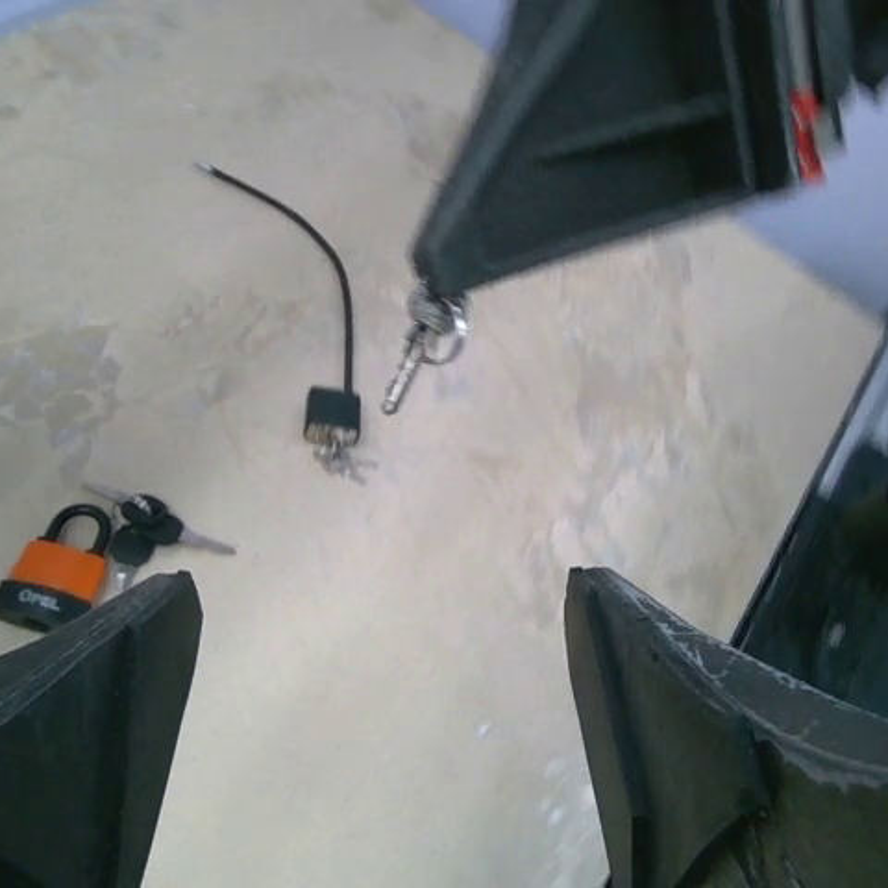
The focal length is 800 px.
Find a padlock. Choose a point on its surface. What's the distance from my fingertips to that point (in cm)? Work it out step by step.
Where the fingertips would meet: at (384, 586), depth ~ 14.8 cm
Padlock: at (47, 592), depth ~ 39.4 cm
Ahead = object depth - fingertip depth = 39.4 - 14.8 = 24.6 cm
Right of the fingertips ~ -18.1 cm
Down from the fingertips ~ 4.5 cm
Total distance = sqrt(ahead**2 + right**2 + down**2) = sqrt(24.6**2 + (-18.1)**2 + 4.5**2) = 30.9 cm
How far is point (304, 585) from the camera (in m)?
0.456
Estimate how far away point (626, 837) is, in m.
0.113
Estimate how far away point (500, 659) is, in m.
0.463
